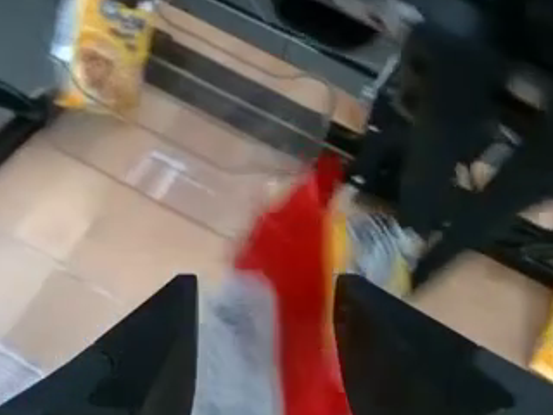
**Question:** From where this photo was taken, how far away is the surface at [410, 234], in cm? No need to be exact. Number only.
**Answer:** 16

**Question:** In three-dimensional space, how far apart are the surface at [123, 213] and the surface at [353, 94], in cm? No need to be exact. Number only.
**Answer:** 39

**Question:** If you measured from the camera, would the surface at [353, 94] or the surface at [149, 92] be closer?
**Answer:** surface at [149, 92]

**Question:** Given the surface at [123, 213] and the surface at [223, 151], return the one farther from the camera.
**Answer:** surface at [223, 151]

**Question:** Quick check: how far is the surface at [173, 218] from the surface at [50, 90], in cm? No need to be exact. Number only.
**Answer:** 16

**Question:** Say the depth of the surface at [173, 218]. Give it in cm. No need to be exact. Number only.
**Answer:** 52

